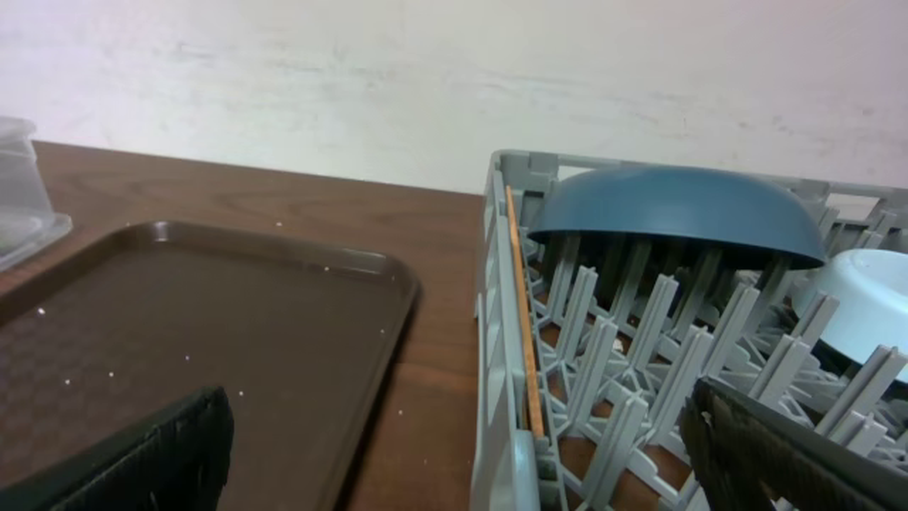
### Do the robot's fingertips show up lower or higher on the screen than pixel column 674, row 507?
higher

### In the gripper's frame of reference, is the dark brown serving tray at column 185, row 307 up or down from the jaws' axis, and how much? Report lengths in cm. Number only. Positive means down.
12.3

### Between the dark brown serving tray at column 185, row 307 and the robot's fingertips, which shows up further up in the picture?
the dark brown serving tray at column 185, row 307

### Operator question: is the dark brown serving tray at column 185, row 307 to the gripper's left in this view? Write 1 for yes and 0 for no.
1

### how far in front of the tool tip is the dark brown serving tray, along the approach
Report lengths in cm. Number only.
24.6

